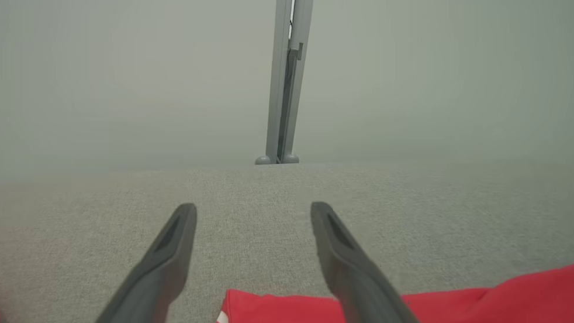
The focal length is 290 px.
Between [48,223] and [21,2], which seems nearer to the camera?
[48,223]

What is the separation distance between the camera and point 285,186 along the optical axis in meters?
0.373

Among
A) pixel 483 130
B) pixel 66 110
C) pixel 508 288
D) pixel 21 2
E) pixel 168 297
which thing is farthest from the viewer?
pixel 483 130

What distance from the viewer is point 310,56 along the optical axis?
2.140 feet

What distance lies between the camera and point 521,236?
1.042ft

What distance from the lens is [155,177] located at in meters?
0.377

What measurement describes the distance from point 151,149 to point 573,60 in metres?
1.066

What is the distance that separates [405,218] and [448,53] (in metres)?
0.541

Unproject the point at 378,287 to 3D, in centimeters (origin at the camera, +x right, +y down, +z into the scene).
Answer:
(2.2, 3.0, 6.9)

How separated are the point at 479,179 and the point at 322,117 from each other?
369mm

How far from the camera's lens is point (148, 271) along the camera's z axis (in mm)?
66

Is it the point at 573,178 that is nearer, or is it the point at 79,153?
the point at 573,178

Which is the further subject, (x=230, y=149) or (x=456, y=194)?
(x=230, y=149)

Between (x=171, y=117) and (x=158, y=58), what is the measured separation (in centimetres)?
12.4

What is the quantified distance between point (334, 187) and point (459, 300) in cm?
19.1

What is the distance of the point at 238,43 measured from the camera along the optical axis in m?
0.597

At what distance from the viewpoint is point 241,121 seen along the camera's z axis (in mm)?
676

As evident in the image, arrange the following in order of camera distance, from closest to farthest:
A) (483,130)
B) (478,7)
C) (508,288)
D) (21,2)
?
1. (508,288)
2. (21,2)
3. (478,7)
4. (483,130)

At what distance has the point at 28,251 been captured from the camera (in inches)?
9.04

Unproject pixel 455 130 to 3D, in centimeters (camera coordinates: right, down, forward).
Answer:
(44.3, -7.9, 81.4)

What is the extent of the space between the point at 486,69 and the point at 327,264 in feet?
2.767

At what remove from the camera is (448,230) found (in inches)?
12.35

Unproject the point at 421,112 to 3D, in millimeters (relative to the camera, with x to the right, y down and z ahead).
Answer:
(333, -120, 770)
